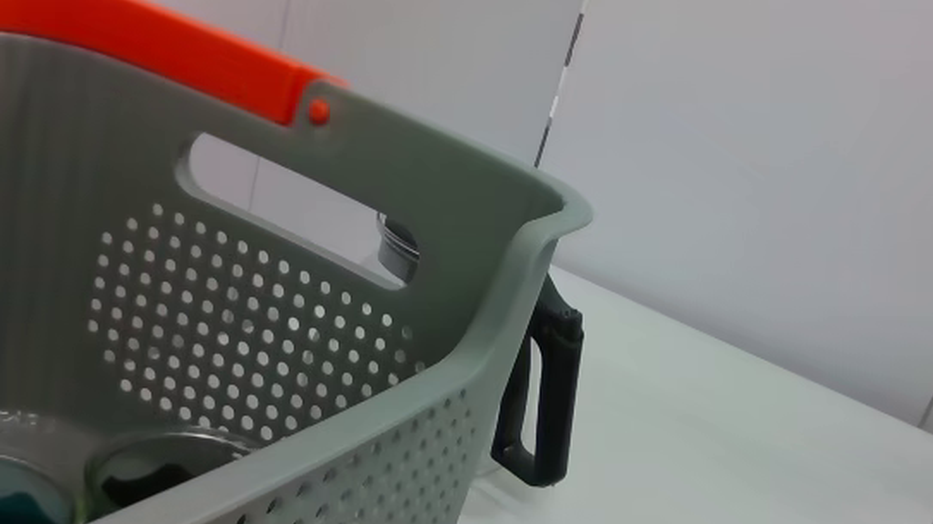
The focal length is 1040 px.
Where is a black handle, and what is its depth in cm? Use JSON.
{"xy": [555, 329], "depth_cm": 50.3}
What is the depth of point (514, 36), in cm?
80.6
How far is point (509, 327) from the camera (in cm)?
30.4
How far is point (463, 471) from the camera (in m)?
0.346
